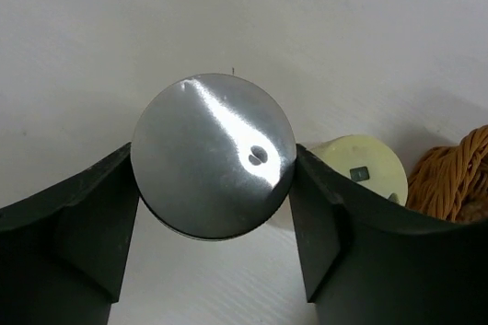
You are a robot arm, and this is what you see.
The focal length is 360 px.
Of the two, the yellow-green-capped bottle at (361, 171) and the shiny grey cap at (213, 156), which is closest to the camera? shiny grey cap
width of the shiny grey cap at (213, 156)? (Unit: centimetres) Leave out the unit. 5.6
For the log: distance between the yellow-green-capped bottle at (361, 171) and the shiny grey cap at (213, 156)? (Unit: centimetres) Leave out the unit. 8.5
